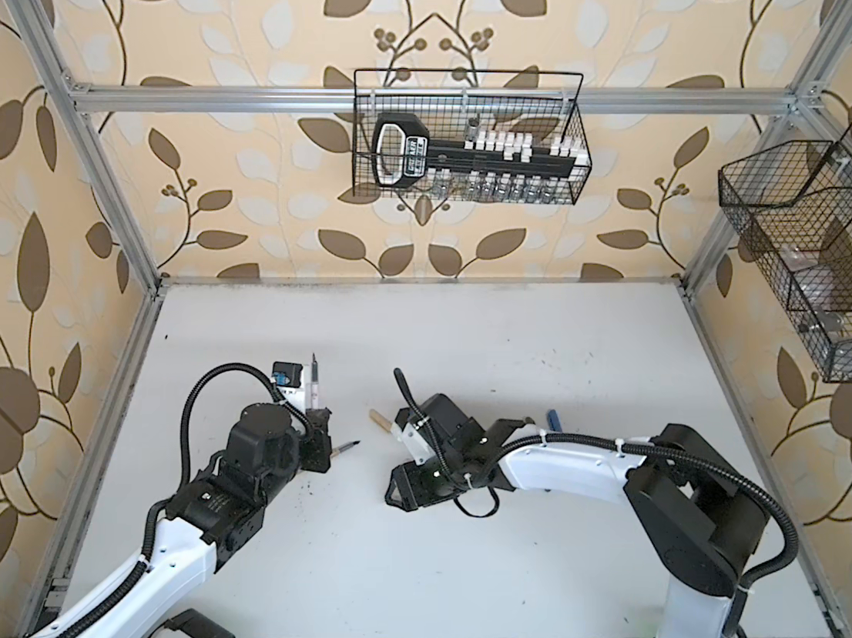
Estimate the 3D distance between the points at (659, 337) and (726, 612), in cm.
66.9
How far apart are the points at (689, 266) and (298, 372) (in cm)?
93.9
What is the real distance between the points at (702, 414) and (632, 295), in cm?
30.5
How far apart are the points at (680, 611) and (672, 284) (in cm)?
81.9
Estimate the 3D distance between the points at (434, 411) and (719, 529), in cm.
33.7
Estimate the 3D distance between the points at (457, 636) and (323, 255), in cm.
76.4
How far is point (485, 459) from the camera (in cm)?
66.7
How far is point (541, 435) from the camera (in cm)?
61.4
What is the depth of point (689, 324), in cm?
115.2
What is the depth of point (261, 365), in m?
0.706
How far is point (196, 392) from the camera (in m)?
0.709
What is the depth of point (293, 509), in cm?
91.1
